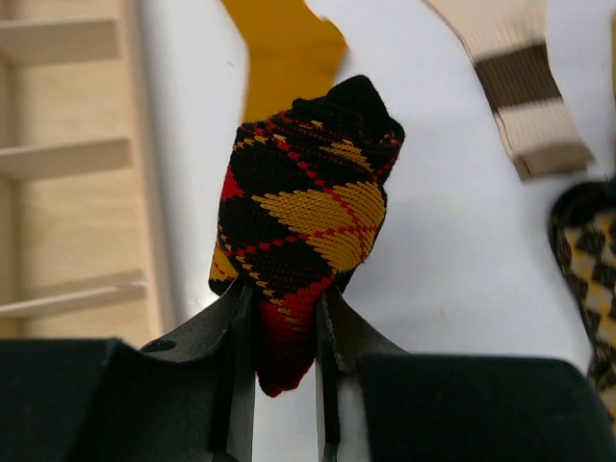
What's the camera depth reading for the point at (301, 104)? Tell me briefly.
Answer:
Roughly 12.4 centimetres from the viewpoint.
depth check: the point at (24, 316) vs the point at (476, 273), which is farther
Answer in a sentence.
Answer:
That's the point at (476, 273).
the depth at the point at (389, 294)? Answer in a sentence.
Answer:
It's about 31.5 centimetres away.
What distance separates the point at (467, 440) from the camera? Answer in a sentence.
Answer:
It's about 2.9 centimetres away.
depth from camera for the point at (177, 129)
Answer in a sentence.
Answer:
The depth is 33.2 centimetres.
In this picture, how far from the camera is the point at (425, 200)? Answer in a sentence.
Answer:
I'd say 34.0 centimetres.
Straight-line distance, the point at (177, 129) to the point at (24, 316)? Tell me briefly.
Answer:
Just about 18.7 centimetres.
